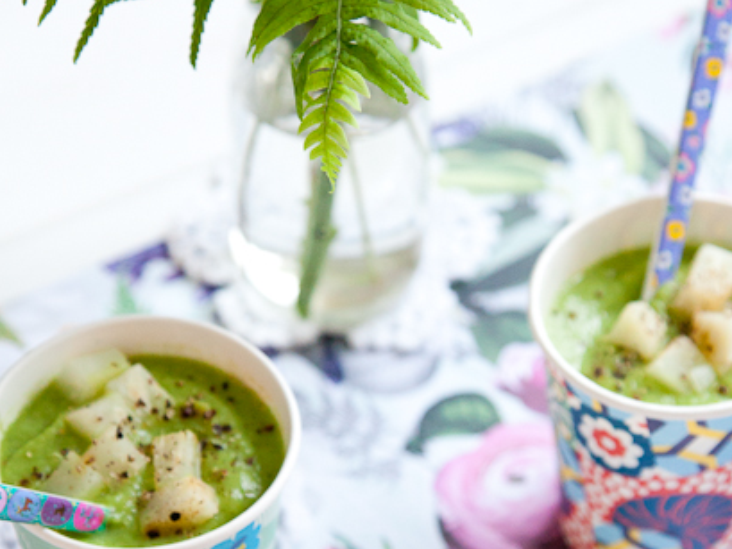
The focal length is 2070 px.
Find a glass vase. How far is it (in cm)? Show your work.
Position in the image: (321, 219)
Opposite edges: (292, 33), (353, 326)
Size in pixels = √((353 − 292)² + (326 − 33)²) = 299 px
Real size ≈ 8.8 cm
Depth = focal length × real size ÷ size in pixels = 2070 × 8.8 ÷ 299 = 60.9 cm
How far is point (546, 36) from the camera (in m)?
0.74
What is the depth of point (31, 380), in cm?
53.5
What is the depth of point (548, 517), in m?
0.60
